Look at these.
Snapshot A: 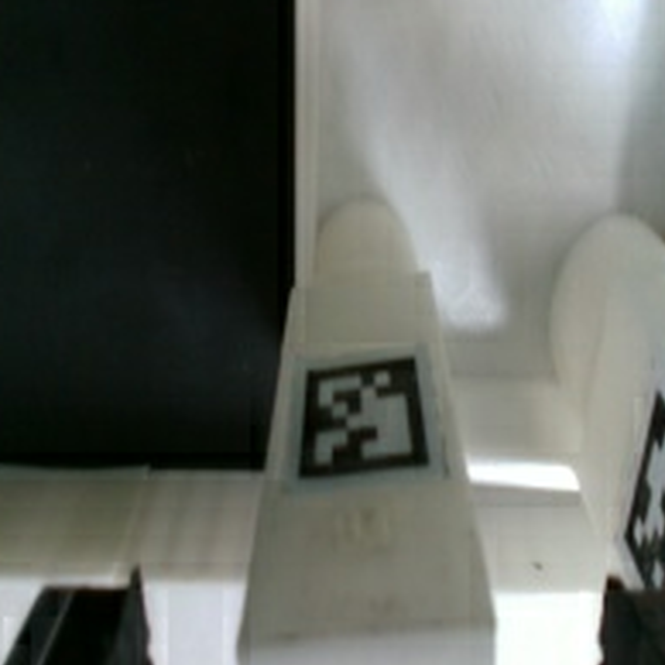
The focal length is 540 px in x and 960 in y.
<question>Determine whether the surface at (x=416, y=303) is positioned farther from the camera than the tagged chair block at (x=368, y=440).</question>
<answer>Yep</answer>
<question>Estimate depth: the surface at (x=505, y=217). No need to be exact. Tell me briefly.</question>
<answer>Maybe 15 cm.</answer>
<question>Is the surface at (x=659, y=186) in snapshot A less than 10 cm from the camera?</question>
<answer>Nope</answer>
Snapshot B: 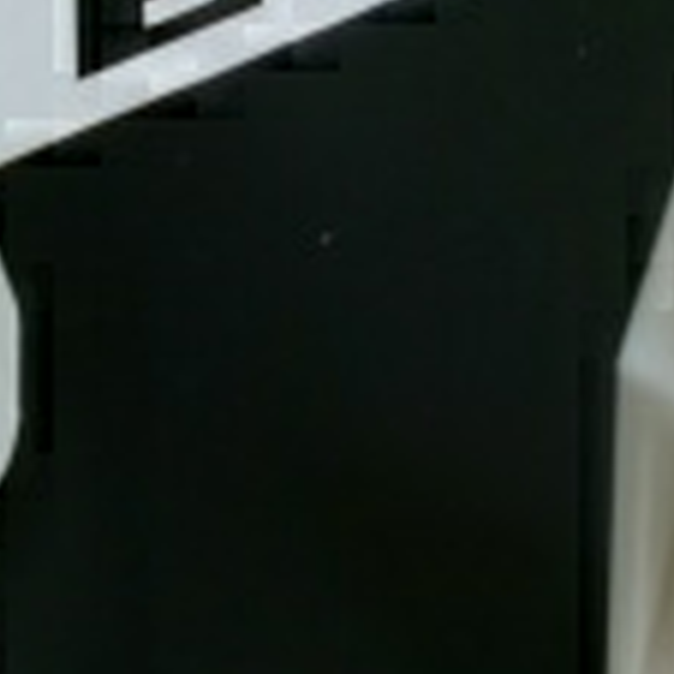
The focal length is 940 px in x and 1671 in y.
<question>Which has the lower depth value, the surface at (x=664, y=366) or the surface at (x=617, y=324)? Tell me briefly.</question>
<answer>Should be the surface at (x=664, y=366).</answer>
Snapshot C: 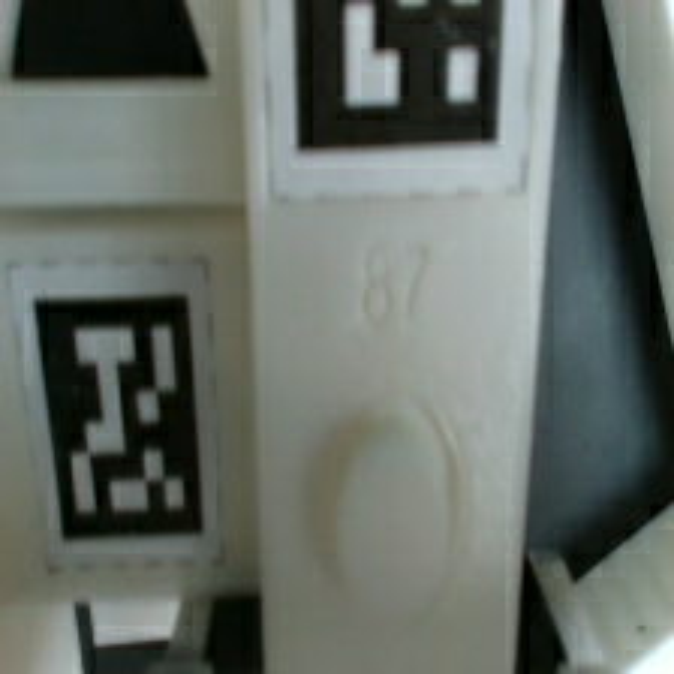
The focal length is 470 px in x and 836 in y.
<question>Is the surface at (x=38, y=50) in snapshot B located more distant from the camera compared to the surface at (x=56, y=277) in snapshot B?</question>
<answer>Yep</answer>
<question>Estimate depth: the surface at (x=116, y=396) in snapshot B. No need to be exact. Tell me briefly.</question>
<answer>21 cm or so.</answer>
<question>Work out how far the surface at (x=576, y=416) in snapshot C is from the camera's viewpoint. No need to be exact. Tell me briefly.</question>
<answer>Roughly 18 cm from the viewpoint.</answer>
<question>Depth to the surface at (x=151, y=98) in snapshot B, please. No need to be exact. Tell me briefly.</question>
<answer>Approximately 24 cm.</answer>
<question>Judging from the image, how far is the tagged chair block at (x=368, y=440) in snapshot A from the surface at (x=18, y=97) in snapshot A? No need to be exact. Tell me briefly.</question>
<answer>Around 11 cm, point to point.</answer>
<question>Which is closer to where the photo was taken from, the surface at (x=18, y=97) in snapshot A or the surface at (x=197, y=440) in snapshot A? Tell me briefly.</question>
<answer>That's the surface at (x=18, y=97) in snapshot A.</answer>
